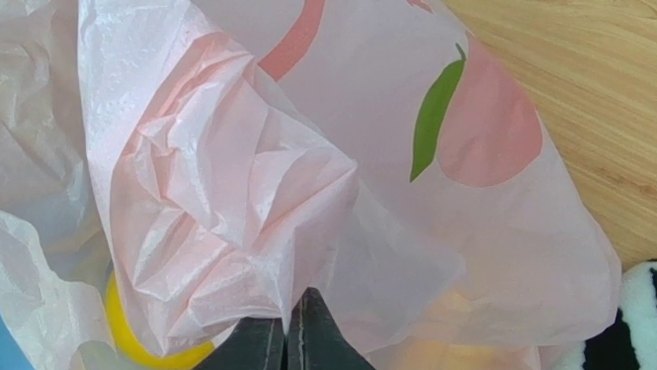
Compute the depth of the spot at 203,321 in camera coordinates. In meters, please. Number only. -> 0.127
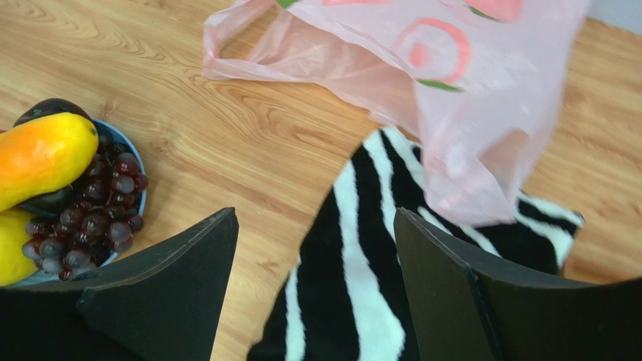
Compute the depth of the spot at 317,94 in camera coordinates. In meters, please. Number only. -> 0.417
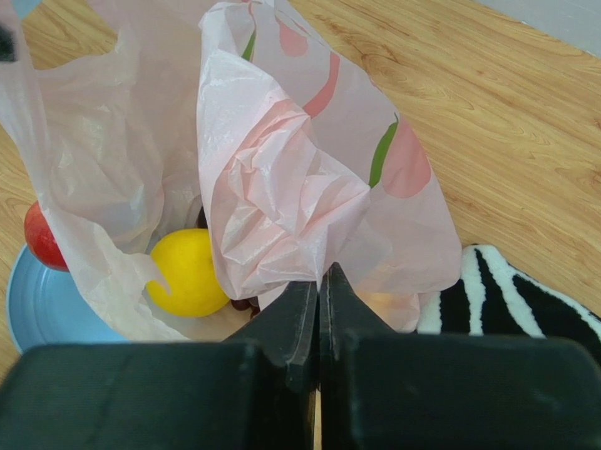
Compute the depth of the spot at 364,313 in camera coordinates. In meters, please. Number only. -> 0.093
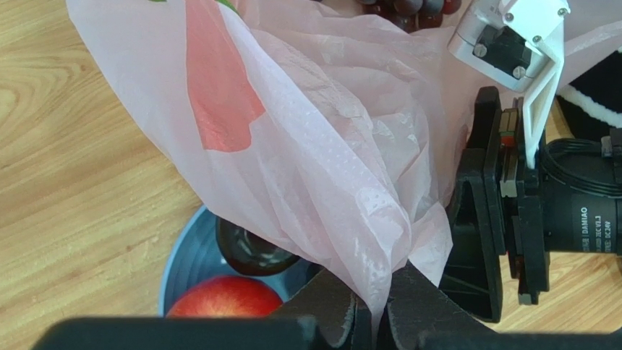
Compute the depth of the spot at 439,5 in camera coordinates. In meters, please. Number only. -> 0.327
